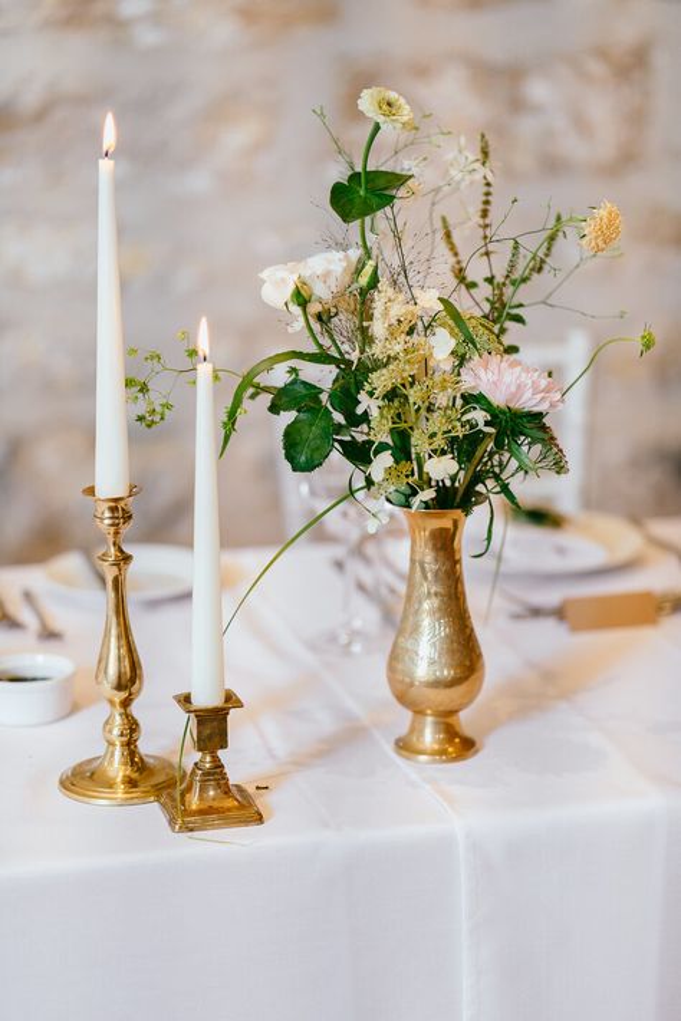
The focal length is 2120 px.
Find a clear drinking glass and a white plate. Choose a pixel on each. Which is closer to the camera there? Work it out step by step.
Clear drinking glass: at (346, 559), depth ≈ 180.2 cm
White plate: at (550, 546), depth ≈ 201.2 cm
Compare the depths: 180.2 < 201.2
Closer: clear drinking glass
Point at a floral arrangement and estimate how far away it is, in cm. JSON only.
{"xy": [417, 329], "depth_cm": 142.2}
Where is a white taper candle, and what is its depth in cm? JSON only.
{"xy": [206, 546], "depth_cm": 135.9}
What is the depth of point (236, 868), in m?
1.35
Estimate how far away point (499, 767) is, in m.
1.48
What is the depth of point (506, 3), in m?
2.62
